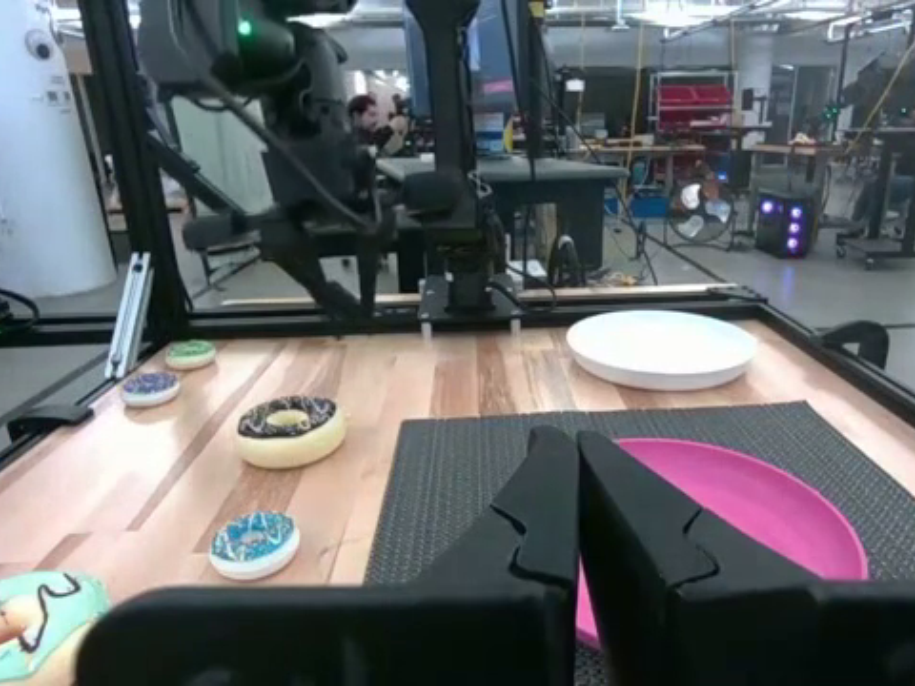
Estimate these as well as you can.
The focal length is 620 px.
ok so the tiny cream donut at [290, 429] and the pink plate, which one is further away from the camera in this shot the tiny cream donut
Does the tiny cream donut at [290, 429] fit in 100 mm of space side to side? yes
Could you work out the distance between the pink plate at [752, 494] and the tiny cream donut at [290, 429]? ~326 mm
